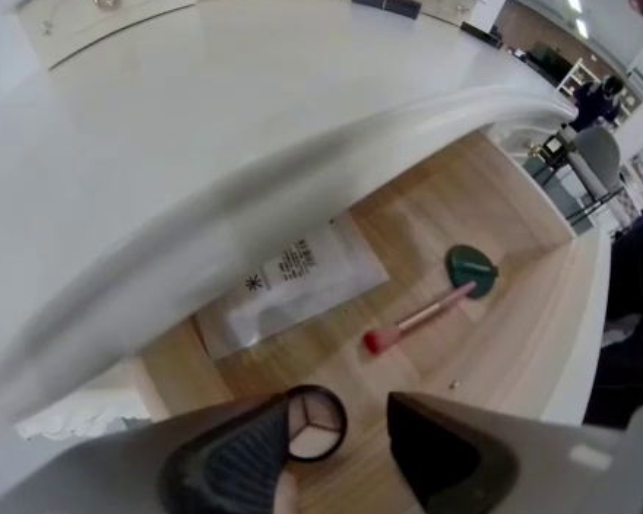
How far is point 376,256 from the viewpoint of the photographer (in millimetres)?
194

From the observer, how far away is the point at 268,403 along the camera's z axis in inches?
2.84

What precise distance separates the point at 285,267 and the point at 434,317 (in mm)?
137

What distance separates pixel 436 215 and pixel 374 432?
0.21 metres

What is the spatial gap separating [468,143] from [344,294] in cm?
20.7

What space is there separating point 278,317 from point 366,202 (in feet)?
0.46

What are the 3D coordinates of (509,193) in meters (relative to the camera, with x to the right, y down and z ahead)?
(0.191, -0.072, 0.182)

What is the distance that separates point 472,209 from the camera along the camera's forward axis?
0.716ft

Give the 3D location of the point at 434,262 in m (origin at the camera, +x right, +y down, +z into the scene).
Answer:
(0.108, 0.003, 0.195)

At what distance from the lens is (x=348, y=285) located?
183mm

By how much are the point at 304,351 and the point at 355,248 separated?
0.10 metres

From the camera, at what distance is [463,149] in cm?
20.4

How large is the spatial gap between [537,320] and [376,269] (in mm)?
176

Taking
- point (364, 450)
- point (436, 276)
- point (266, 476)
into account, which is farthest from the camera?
point (436, 276)

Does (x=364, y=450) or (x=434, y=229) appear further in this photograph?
(x=434, y=229)

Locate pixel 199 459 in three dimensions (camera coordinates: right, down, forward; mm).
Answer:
(-30, 47, 36)

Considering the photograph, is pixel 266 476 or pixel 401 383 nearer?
pixel 266 476

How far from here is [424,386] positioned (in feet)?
0.48

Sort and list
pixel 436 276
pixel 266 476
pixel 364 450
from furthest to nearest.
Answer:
pixel 436 276 > pixel 364 450 > pixel 266 476

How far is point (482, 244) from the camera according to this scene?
0.674ft

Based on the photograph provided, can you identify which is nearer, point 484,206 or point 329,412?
point 329,412

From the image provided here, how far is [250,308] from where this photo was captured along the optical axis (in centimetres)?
16.9

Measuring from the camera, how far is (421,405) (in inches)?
2.44
